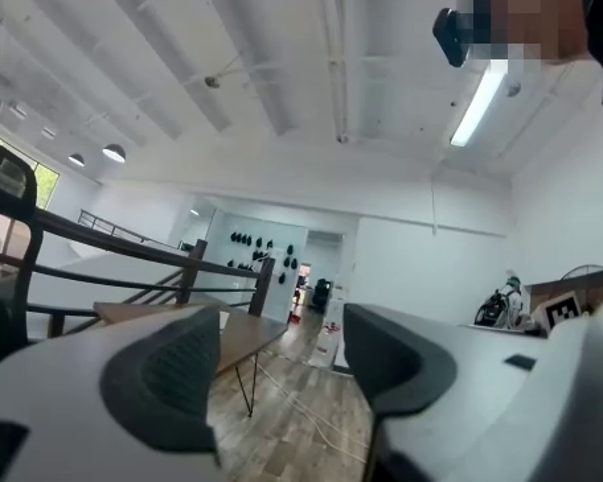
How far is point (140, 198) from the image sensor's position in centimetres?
388.4

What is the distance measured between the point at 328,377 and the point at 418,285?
1.572 metres

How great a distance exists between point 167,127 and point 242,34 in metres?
3.088

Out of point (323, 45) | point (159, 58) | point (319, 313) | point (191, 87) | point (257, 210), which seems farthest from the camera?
point (319, 313)

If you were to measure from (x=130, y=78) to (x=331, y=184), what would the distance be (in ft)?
14.168

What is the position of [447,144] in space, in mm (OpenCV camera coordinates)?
(2199, -1332, 2384)

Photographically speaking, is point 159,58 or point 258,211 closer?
point 159,58

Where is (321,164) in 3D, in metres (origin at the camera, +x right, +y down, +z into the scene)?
(0.345, -1.226, 3.034)

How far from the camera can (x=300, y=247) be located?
4.803 meters

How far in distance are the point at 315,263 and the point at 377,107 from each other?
569.0 centimetres

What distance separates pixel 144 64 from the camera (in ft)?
6.231

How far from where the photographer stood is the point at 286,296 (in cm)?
460.2

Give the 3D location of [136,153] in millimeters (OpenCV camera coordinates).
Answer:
(-4705, -2352, 4215)

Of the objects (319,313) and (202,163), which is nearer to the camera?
(202,163)

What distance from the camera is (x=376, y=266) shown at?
8.524 ft

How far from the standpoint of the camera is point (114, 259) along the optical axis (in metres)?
1.893

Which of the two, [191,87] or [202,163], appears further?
[202,163]

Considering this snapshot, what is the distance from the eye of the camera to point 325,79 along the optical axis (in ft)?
6.984

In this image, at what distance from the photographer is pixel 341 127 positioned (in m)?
2.689

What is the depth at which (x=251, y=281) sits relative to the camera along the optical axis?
4.834 metres

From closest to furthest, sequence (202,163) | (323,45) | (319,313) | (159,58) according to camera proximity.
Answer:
1. (323,45)
2. (159,58)
3. (202,163)
4. (319,313)

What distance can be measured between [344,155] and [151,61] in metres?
3.650

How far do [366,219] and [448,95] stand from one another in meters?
1.969
